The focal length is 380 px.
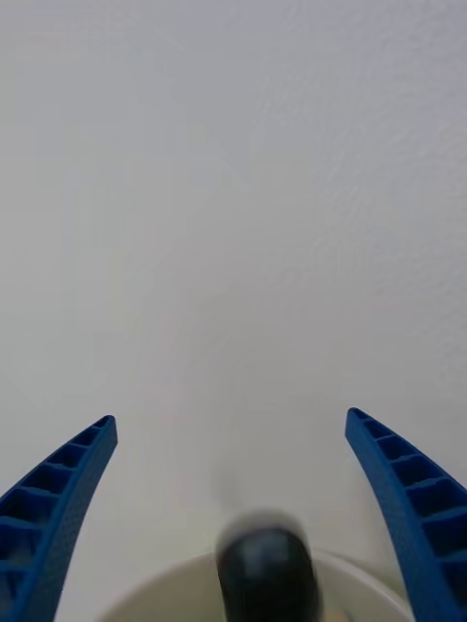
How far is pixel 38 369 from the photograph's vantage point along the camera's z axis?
26.9 centimetres

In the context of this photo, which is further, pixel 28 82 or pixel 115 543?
pixel 115 543

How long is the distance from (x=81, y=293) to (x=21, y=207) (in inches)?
2.78

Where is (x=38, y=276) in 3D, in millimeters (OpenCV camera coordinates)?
(-130, -24, 254)

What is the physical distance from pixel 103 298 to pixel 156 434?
9.2cm

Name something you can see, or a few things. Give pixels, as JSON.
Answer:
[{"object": "blurred black cap", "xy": [266, 574]}]

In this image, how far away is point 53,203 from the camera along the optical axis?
0.239 m

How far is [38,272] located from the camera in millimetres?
253

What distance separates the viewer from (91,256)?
0.234 meters

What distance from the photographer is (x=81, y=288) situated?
0.242 metres

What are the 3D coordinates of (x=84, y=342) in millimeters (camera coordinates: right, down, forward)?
(-96, 20, 248)

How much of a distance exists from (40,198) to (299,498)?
241 millimetres

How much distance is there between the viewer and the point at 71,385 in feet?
0.853

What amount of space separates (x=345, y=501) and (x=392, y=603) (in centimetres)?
4.7

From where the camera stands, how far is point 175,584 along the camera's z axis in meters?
0.234

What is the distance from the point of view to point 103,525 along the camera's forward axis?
0.272 m

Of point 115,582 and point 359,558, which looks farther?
point 115,582
